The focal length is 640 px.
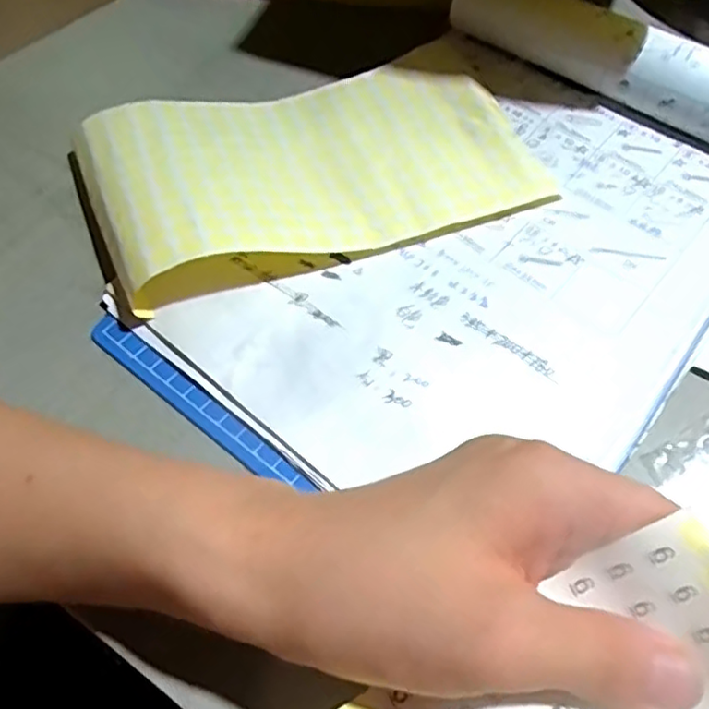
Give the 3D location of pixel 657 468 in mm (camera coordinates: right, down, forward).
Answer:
(122, 46, 257)

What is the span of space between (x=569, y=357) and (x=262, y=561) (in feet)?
0.538

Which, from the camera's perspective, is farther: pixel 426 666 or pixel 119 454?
pixel 119 454

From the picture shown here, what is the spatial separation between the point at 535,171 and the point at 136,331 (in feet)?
0.680

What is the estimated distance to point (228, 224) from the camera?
0.270 metres

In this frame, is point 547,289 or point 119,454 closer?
point 119,454

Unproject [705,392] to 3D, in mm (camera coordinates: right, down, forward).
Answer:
(151, 17, 276)

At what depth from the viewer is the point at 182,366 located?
272 mm

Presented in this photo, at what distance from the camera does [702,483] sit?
0.251 m

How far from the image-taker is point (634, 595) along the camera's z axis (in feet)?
0.599

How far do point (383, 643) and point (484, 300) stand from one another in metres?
0.171

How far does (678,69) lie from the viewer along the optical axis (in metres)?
0.322

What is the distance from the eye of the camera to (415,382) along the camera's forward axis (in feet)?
0.876

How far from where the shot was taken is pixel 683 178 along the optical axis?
1.054ft

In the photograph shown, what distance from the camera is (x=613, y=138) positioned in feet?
1.100

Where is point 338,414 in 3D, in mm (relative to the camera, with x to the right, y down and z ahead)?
(-6, 24, 256)

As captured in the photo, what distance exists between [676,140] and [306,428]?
0.251m

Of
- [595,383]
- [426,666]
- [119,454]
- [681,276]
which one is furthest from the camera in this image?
[681,276]

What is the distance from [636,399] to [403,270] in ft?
0.372

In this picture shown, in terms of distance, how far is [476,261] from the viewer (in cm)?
29.9

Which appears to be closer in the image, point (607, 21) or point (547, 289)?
point (547, 289)

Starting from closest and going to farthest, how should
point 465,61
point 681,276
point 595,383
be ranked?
point 595,383, point 681,276, point 465,61

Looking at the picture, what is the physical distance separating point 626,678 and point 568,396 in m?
0.118
